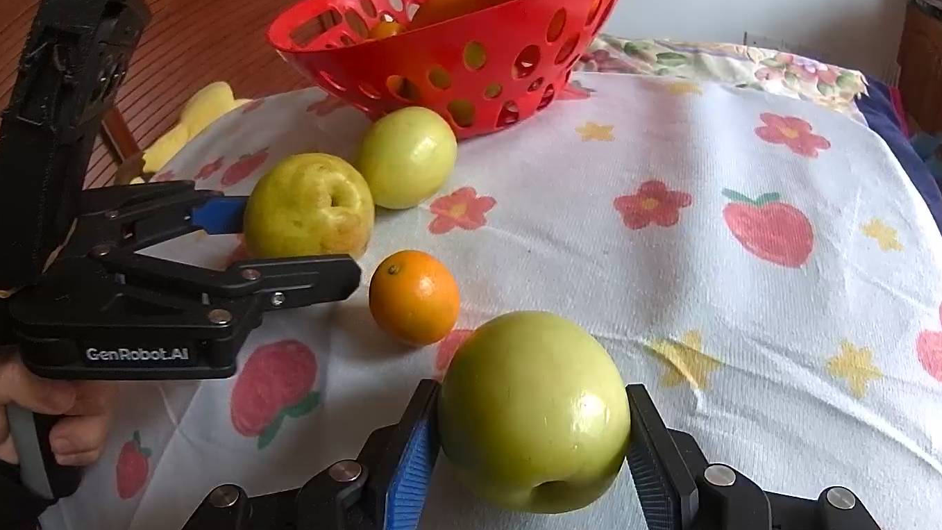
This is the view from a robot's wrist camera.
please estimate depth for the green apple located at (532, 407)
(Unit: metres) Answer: 0.087 metres
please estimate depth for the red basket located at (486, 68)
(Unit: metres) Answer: 0.186 metres
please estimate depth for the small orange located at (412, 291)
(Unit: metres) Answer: 0.135 metres
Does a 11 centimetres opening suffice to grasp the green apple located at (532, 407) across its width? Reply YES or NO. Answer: YES
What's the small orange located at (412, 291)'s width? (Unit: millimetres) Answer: 32 millimetres
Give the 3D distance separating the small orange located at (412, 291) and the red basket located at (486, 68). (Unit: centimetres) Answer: 11.7 centimetres
